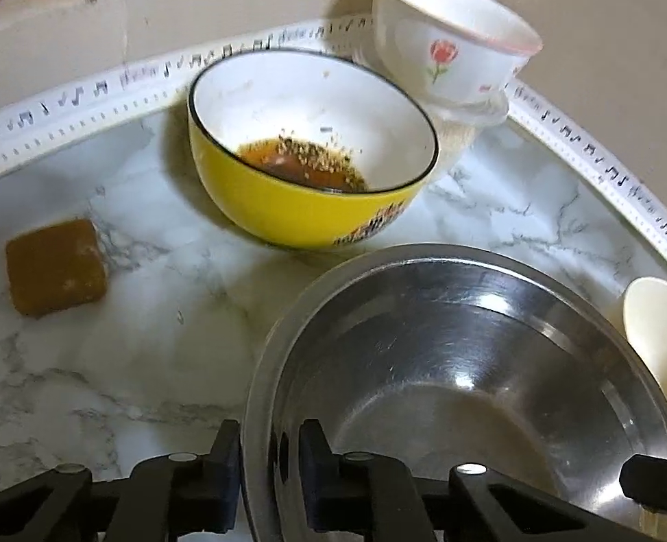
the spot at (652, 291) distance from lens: 28 cm
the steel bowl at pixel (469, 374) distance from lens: 22 cm
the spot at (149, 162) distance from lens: 29 cm
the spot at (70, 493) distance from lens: 7 cm
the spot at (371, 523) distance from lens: 8 cm
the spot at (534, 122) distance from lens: 36 cm
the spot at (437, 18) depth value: 25 cm
